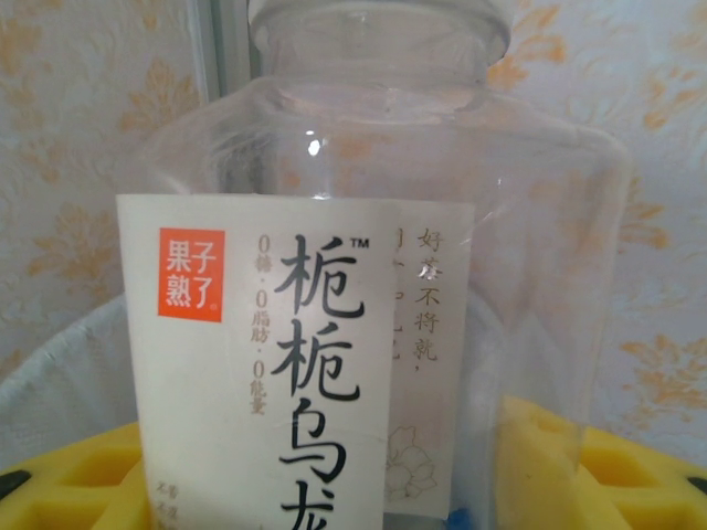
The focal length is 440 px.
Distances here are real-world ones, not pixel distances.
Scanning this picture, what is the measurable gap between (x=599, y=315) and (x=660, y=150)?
0.089 m

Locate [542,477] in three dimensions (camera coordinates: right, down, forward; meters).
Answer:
(0.027, 0.030, 0.060)

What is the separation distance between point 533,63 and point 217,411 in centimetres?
19.5

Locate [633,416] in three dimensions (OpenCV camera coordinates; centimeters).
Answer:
(16.3, 8.6, 24.5)

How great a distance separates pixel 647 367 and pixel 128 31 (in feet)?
1.047

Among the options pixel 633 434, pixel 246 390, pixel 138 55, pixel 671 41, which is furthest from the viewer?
pixel 633 434

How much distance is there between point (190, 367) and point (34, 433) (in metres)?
0.196

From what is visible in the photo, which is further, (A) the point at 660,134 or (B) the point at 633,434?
(B) the point at 633,434

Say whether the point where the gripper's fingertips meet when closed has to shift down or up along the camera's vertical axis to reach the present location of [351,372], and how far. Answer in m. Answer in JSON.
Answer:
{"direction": "up", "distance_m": 0.022}

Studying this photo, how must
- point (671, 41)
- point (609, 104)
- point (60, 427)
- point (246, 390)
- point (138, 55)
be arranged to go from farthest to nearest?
1. point (138, 55)
2. point (60, 427)
3. point (609, 104)
4. point (671, 41)
5. point (246, 390)

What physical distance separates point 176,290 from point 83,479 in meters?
0.035

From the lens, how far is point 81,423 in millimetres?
220

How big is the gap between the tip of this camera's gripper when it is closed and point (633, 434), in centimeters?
23.7

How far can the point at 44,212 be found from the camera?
0.226m

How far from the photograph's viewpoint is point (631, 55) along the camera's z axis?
0.165 m

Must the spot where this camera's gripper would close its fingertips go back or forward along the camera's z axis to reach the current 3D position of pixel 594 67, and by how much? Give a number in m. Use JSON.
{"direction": "forward", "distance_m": 0.081}

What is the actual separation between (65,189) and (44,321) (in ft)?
0.273

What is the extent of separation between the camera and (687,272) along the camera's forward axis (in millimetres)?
191

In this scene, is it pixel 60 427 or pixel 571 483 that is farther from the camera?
pixel 60 427

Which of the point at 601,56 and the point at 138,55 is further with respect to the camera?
the point at 138,55

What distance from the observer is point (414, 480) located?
0.202 ft

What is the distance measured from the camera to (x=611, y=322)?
0.225 meters

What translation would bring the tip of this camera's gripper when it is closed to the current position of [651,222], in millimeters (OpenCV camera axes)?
(133, -54, 97)

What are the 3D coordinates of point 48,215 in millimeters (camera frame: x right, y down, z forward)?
(-159, -27, 228)

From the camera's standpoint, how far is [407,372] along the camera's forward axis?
6.3cm

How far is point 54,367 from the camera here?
0.197 metres

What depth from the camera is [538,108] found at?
0.638ft
